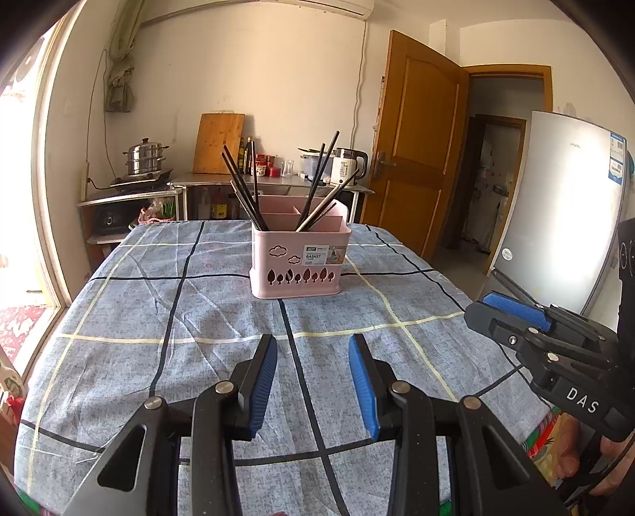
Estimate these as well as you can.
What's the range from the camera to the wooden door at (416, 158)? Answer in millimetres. Estimated at 1484 mm.
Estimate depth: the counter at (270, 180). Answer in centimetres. Around 137 cm.
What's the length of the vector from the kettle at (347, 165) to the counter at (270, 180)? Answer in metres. About 0.47 m apart.
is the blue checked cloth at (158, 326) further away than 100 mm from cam Yes
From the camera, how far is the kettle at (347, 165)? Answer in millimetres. It's about 1315 mm away.
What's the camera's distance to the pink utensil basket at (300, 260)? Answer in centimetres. 37 cm from the camera.
